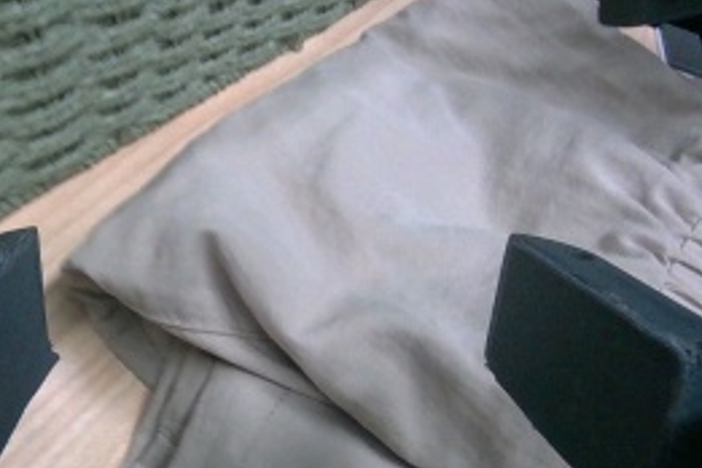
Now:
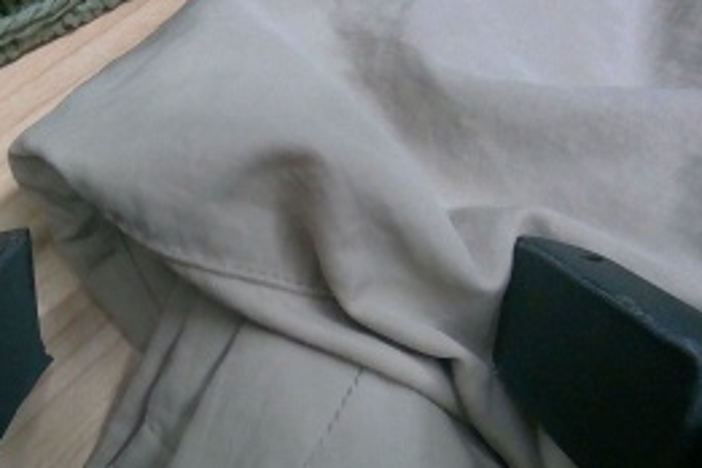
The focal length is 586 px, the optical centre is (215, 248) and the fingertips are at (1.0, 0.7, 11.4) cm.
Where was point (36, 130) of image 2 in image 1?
[77, 254]
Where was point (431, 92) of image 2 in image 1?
[335, 218]
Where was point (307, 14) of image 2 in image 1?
[253, 169]
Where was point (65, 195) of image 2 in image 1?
[97, 292]
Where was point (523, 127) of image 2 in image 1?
[393, 242]
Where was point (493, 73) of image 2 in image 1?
[376, 207]
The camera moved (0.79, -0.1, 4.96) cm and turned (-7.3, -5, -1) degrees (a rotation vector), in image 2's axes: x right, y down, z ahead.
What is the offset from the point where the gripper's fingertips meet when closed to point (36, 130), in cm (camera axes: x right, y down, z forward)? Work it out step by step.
Match in image 1: (77, 254)
Lens distortion: small
With the camera's turn undone = (77, 254) rotated by (7.3, 5, 1) degrees = (130, 178)
Disparity in x = 130 - 36 = 94 px
Pixels from centre = 130 - 215 = -85 px
Depth = (focal length * move right - pixels from centre * move ahead) / disparity = (586 * 0.79 - (-85) * 4.96) / 94 = (462.94 - (-421.6)) / 94 = 884.54 / 94 = 9.4 cm
Right of the camera = (x - centre x) * depth / focal length = (36 - 215) * 9.4 / 586 = -2.9 cm
Down from the camera = (y - centre y) * depth / focal length = (130 - 248) * 9.4 / 586 = -1.9 cm
From the fingertips = (right, down, depth) - fingertips = (-2.9, -1.9, 9.4) - (1.0, 0.7, 11.4) = (-3.9, -2.6, -2.0) cm
If I closed now, would that point be between the fingertips? no
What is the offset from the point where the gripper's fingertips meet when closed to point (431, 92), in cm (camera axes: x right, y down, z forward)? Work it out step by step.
Match in image 1: (335, 218)
Lens distortion: small
With the camera's turn undone = (335, 218) rotated by (7.3, 5, 1) degrees = (393, 143)
Disparity in y = 143 - 92 = 51 px
Pixels from centre = 143 - 248 = -105 px
Depth = (focal length * move down - pixels from centre * move ahead) / disparity = (586 * (-0.1) - (-105) * 4.96) / 51 = (-58.6 - (-520.8)) / 51 = 462.2 / 51 = 9.1 cm
Right of the camera = (x - centre x) * depth / focal length = (431 - 215) * 9.1 / 586 = 3.4 cm
Down from the camera = (y - centre y) * depth / focal length = (92 - 248) * 9.1 / 586 = -2.4 cm
From the fingertips = (right, down, depth) - fingertips = (3.4, -2.4, 9.1) - (1.0, 0.7, 11.4) = (2.4, -3.1, -2.3) cm
If I closed now, would that point be between the fingertips? no
